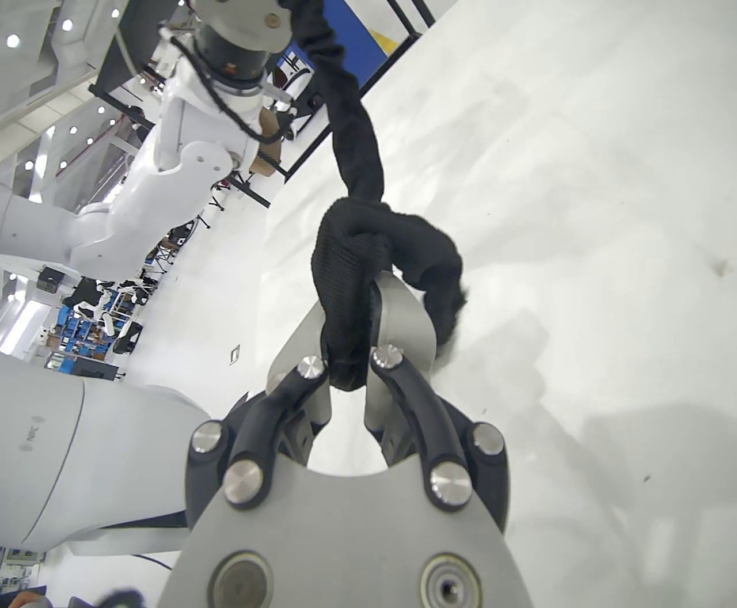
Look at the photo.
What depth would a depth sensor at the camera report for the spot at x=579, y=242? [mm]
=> 164 millimetres
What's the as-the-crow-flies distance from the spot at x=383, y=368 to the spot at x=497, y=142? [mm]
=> 256 millimetres
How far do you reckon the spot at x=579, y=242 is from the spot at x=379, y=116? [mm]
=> 386 millimetres
